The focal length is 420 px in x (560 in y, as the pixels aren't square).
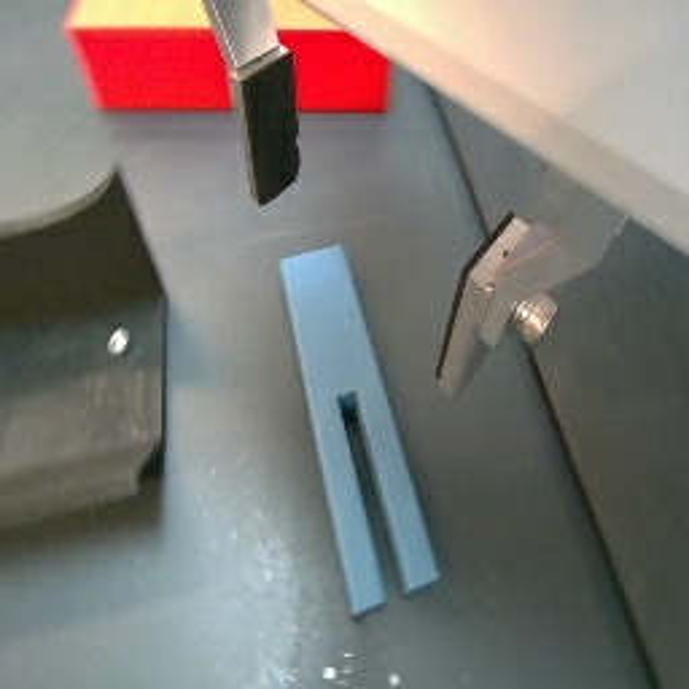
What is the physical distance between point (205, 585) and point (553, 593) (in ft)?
0.525

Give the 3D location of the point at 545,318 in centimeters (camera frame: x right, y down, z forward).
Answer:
(5.4, -0.5, 10.8)

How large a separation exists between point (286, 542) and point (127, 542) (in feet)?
0.247

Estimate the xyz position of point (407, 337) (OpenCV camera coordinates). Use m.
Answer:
(0.042, -0.003, 0.248)

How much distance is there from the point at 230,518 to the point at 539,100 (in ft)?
0.609

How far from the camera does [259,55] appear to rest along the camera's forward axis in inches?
4.64

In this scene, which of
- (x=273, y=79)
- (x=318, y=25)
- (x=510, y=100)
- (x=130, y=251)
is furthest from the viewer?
(x=318, y=25)

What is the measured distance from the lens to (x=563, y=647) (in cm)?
18.3

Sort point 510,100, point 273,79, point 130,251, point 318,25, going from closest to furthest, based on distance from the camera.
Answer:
point 510,100, point 273,79, point 130,251, point 318,25

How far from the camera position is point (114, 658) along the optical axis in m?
0.178

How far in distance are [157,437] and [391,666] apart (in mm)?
137

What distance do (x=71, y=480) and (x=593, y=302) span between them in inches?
10.17

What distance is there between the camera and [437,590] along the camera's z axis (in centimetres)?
19.2

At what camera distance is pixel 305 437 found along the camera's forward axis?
22.1 cm

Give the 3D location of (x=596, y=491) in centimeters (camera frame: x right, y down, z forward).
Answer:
(12.5, 5.3, 20.0)

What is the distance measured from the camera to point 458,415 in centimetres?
22.8

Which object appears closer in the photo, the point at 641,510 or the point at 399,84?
the point at 641,510

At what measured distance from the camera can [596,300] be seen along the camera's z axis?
0.216 m

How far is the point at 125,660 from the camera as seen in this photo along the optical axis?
178 mm

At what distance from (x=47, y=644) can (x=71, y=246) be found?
139 mm

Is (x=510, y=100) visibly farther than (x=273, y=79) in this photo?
No

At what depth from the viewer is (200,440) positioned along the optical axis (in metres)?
0.220

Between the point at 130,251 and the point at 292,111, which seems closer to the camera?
the point at 292,111
